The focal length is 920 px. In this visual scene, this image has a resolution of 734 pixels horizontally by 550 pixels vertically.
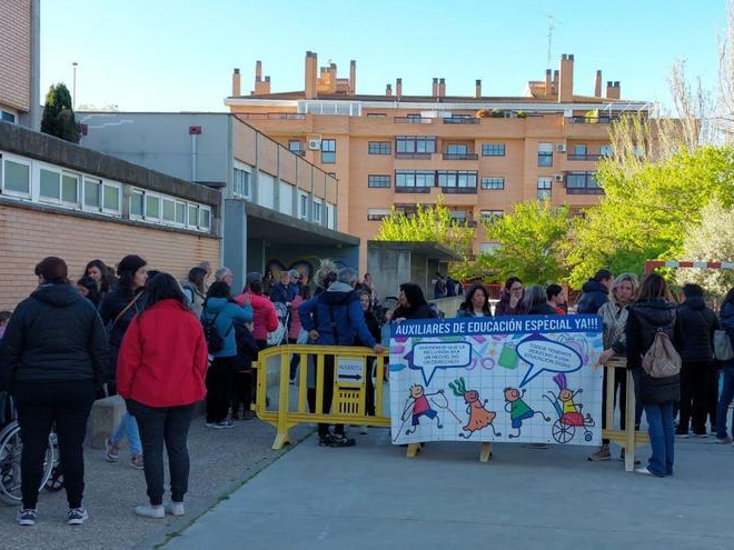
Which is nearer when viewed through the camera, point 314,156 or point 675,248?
point 675,248

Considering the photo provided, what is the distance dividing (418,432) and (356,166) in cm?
6758

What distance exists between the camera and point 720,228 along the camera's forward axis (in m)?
34.5

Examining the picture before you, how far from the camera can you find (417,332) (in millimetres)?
8793

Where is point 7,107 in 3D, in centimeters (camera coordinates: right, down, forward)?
(-707, -330, 1808)

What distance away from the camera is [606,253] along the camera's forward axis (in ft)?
155

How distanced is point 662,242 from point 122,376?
38905mm

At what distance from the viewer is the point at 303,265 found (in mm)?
29968

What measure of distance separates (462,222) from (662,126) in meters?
28.3

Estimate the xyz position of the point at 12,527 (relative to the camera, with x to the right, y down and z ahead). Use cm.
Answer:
(-233, 166, 605)

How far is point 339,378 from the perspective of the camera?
30.7 feet

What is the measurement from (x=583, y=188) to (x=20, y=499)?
7206 centimetres

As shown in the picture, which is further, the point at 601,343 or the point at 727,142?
the point at 727,142

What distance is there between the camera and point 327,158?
74.6 m

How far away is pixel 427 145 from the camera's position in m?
75.0

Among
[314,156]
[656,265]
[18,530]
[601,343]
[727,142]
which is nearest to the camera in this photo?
[18,530]

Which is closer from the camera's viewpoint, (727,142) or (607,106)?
(727,142)

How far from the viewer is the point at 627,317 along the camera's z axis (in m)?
8.26

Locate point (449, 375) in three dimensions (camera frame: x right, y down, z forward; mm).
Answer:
(782, 945, 8718)

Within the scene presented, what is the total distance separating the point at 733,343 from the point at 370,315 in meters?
4.08

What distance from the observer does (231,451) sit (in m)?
8.95

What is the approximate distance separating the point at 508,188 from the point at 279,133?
19.1 meters

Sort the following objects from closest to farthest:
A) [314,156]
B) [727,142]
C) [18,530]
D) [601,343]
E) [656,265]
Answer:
[18,530]
[601,343]
[656,265]
[727,142]
[314,156]
